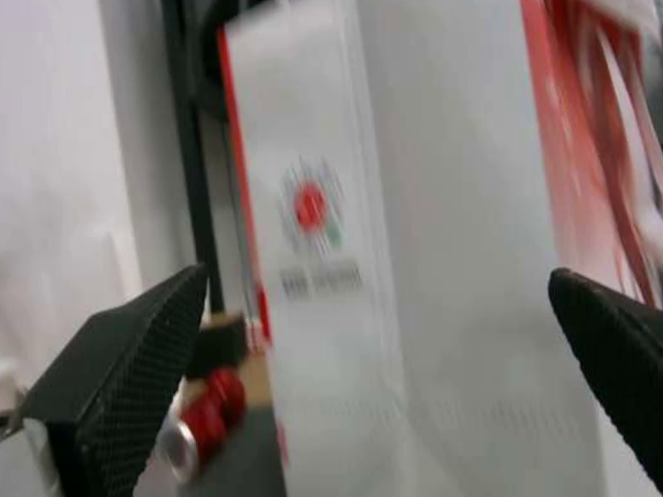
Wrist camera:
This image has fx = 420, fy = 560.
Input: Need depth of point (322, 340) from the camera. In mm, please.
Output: 259 mm
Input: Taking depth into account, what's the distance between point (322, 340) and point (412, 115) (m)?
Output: 0.115 m
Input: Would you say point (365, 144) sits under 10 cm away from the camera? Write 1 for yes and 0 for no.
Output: 0
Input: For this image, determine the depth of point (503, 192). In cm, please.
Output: 19.1 cm
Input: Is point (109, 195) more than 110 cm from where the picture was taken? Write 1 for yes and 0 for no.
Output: 0
